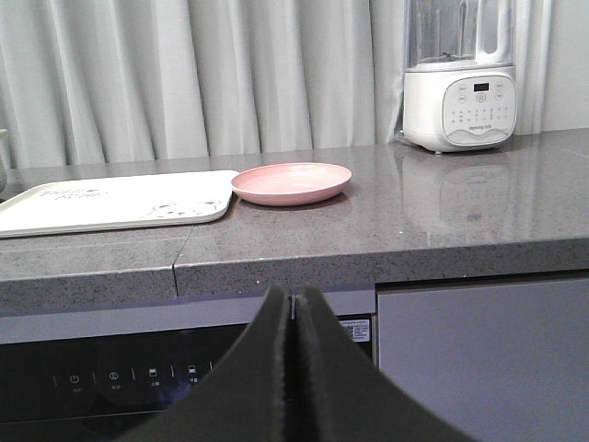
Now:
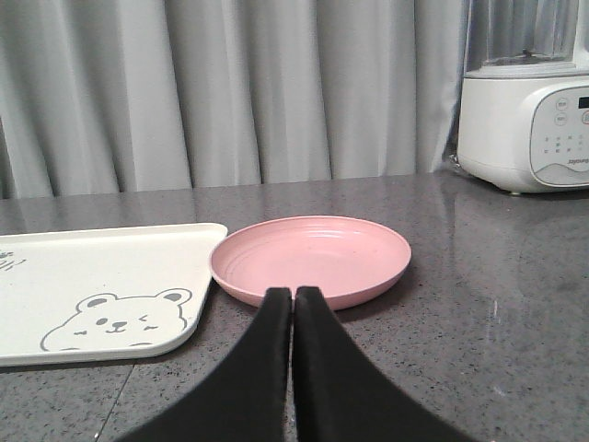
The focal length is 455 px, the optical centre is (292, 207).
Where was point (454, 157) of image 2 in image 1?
[401, 131]
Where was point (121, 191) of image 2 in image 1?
[157, 159]
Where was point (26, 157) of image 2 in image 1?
[86, 134]
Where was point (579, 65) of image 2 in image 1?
[479, 62]
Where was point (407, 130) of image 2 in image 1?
[368, 112]
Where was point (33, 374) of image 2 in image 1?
[140, 230]
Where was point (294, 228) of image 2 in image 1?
[283, 171]
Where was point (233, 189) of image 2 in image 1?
[239, 156]
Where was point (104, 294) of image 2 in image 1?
[167, 203]
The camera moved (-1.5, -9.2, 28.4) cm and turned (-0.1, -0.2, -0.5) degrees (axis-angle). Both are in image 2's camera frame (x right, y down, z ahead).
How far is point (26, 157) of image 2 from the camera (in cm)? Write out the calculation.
In image 1: (86, 134)
Lens distortion: small
Without the rotation = (86, 134) rotated by (0.1, 0.2, 0.5) degrees = (88, 132)
Parallax in x = 88 − 26 = 62 px
Pixels from centre = 88 − 292 = -204 px
Depth = (focal length × move right − pixels from centre × move ahead) / parallax = (455 × (-1.5) − (-204) × 28.4) / 62 = (-682.5 − (-5793.6)) / 62 = 5111.1 / 62 = 82.4 cm
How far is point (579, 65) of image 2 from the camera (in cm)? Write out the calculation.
In image 1: (479, 62)
Lens distortion: small
Without the rotation = (479, 62) rotated by (0.1, 0.2, 0.5) degrees = (482, 63)
Parallax in x = 482 − 579 = -97 px
Pixels from centre = 482 − 292 = 190 px
Depth = (focal length × move right − pixels from centre × move ahead) / parallax = (455 × (-1.5) − 190 × 28.4) / (-97) = (-682.5 − 5396) / (-97) = -6078.5 / (-97) = 62.7 cm
